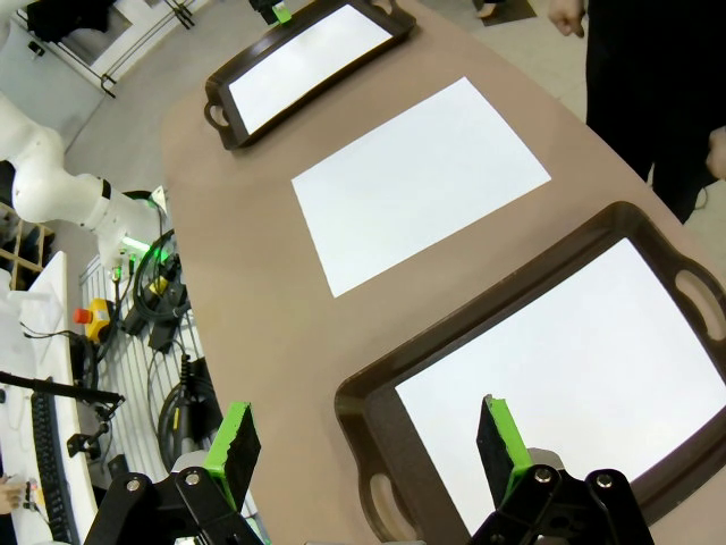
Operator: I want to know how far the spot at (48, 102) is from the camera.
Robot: Around 289.6 cm
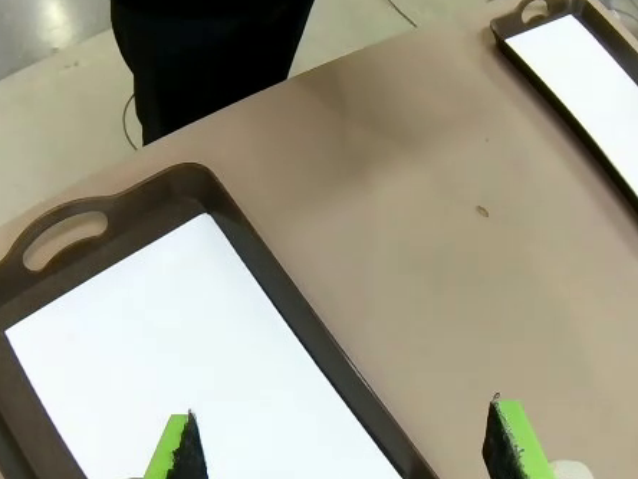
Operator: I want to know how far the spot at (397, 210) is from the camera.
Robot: Around 51.6 cm
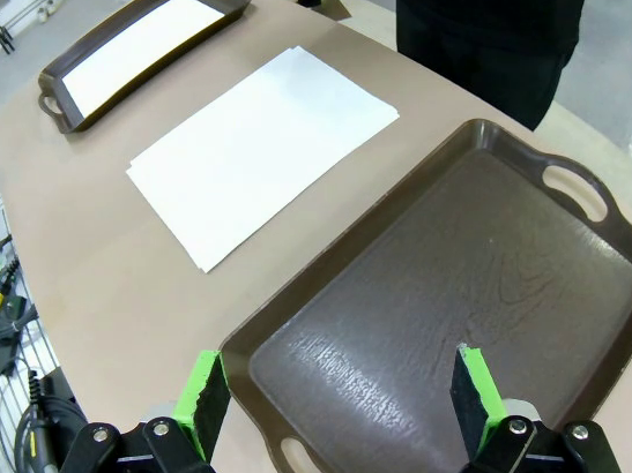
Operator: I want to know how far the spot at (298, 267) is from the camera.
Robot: Around 41.9 cm
